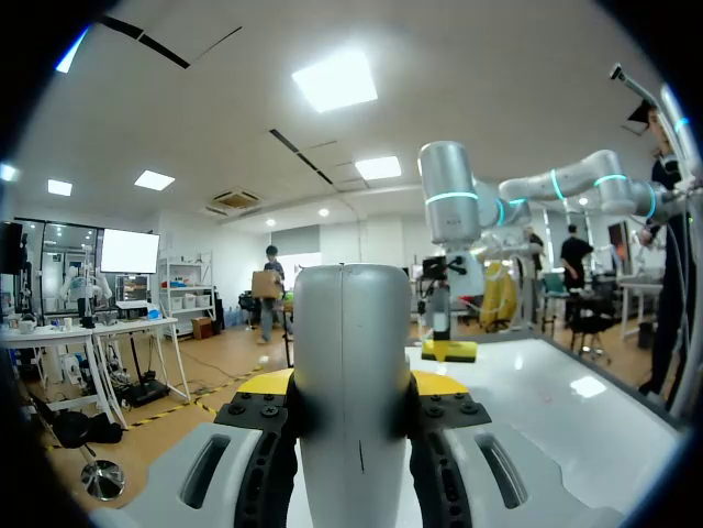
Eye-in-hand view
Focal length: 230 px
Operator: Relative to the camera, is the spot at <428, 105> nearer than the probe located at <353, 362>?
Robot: No
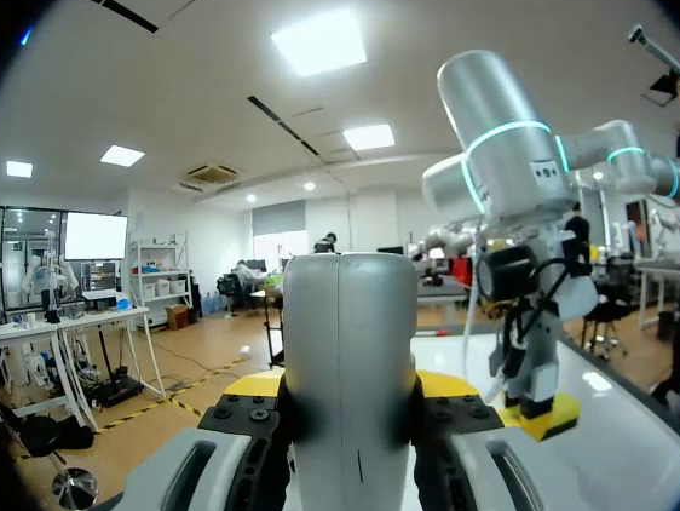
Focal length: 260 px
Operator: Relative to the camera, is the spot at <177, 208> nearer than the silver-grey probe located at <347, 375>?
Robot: No
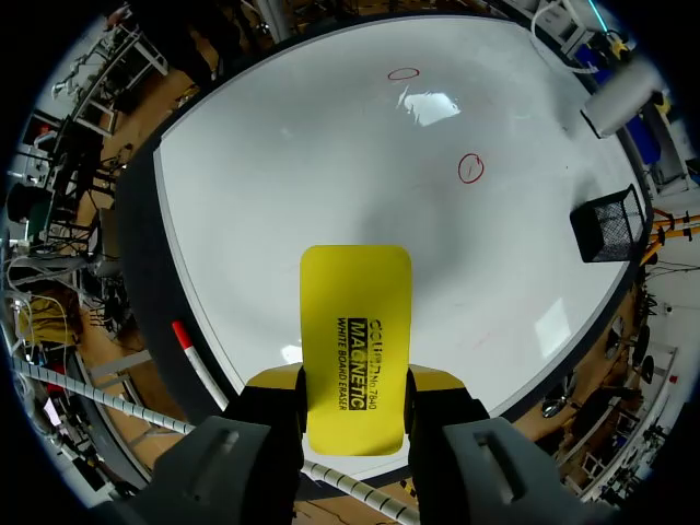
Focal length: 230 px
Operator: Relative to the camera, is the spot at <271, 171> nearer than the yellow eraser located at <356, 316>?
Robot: No
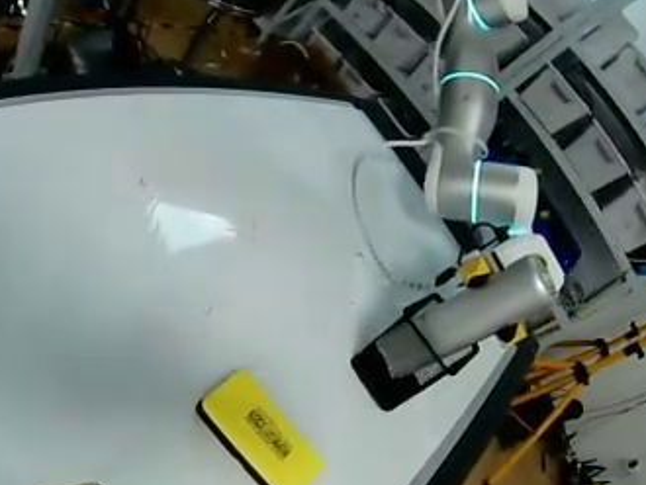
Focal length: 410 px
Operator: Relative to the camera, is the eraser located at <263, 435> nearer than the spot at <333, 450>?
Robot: Yes
